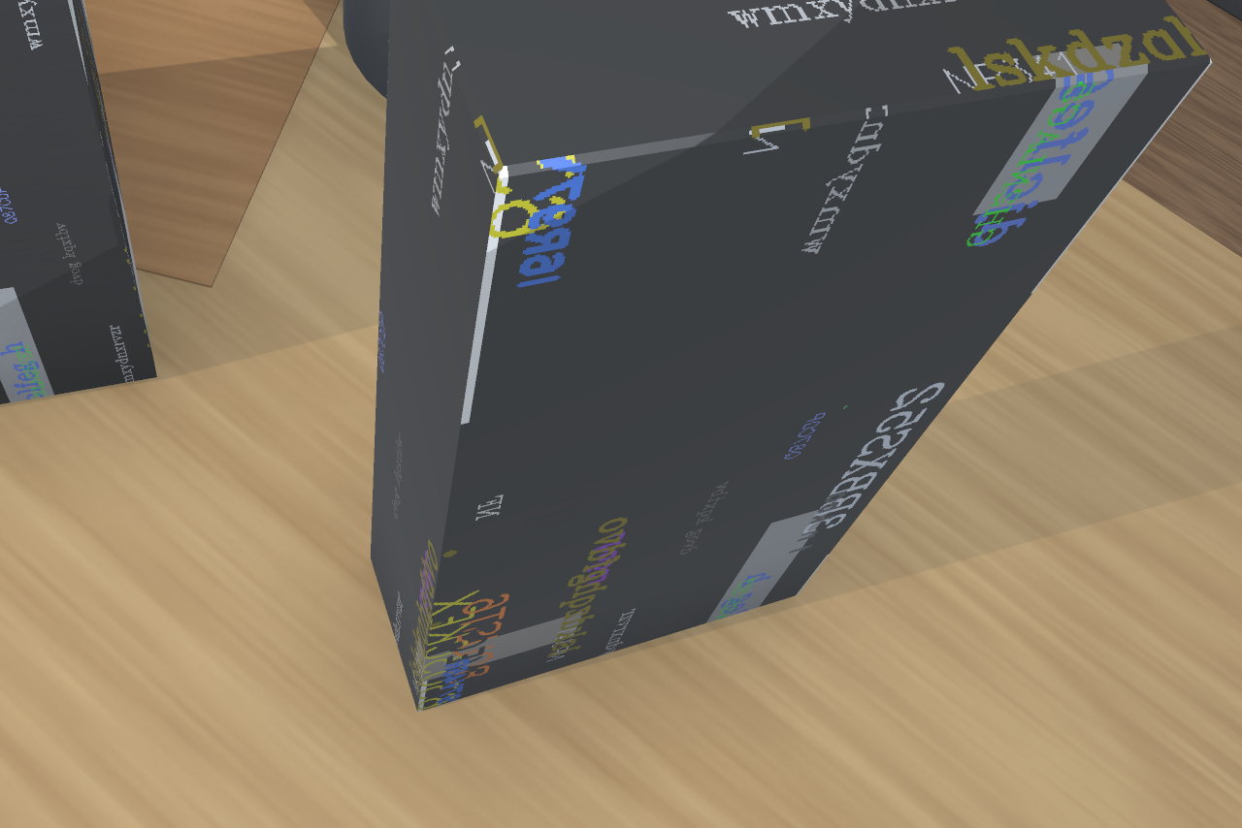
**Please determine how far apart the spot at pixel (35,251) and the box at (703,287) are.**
Approx. 15.7 centimetres

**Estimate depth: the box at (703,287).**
Approx. 15.7 centimetres

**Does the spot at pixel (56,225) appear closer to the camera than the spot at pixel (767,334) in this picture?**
No

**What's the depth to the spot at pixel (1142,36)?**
Approx. 15.4 centimetres

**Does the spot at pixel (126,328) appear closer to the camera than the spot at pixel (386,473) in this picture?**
No

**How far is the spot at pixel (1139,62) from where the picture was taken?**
Approx. 15.1 centimetres

